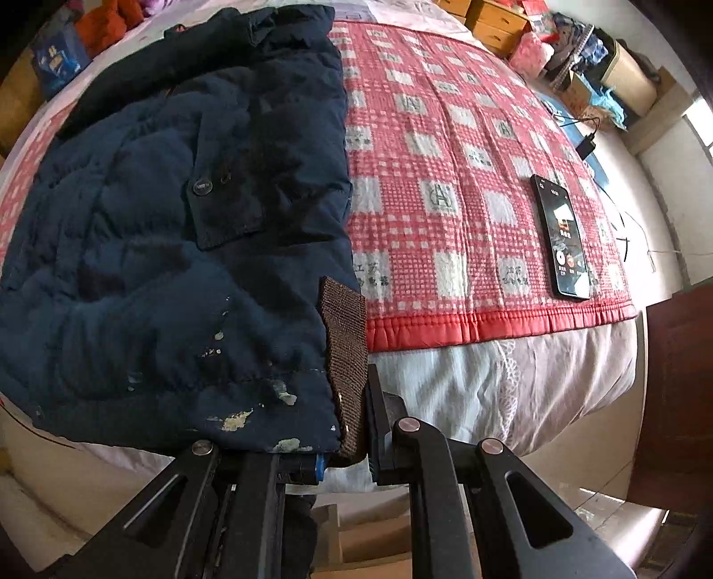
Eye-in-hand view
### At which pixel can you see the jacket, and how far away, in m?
(178, 249), 0.19 m

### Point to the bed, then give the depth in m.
(490, 379), 0.22 m

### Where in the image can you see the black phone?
(563, 235)

